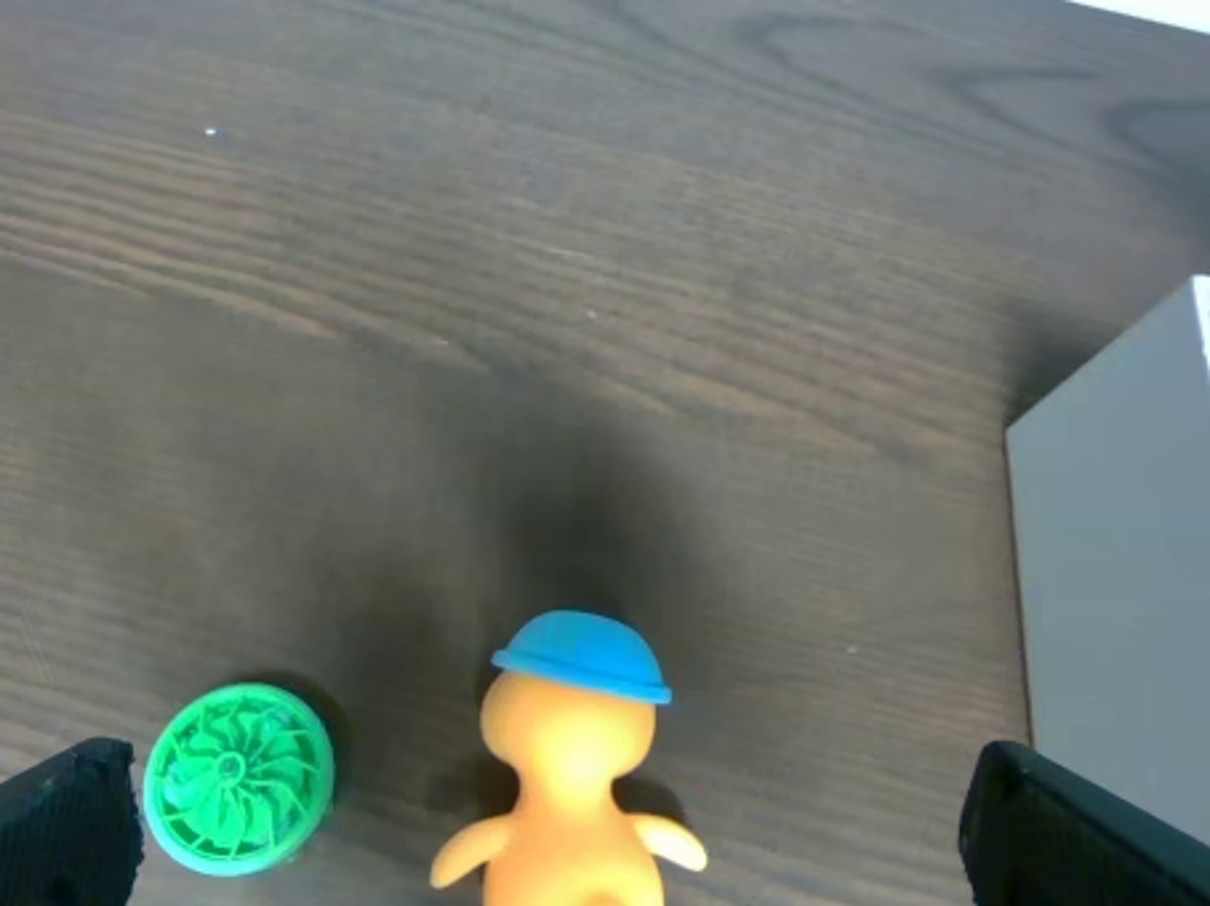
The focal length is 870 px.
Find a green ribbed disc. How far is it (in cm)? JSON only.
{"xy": [238, 782], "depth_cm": 24.1}
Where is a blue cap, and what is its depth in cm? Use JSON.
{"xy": [585, 651], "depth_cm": 25.0}
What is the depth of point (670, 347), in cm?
35.9
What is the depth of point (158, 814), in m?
0.238
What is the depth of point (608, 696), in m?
0.247
